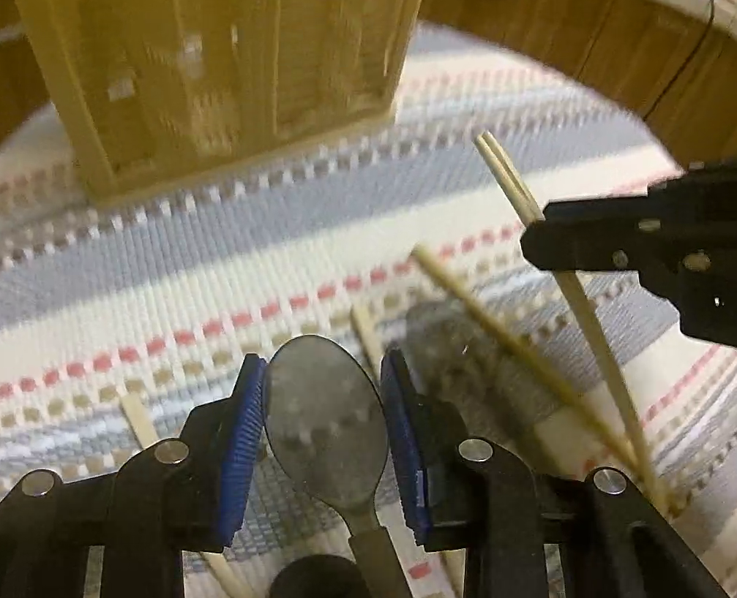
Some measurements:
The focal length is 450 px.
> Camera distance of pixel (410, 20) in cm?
19.3
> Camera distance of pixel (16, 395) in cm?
14.7
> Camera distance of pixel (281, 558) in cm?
14.5
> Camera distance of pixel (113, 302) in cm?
17.6
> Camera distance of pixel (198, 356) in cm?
17.3
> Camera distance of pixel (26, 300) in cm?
16.6
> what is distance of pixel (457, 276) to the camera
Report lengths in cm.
21.3
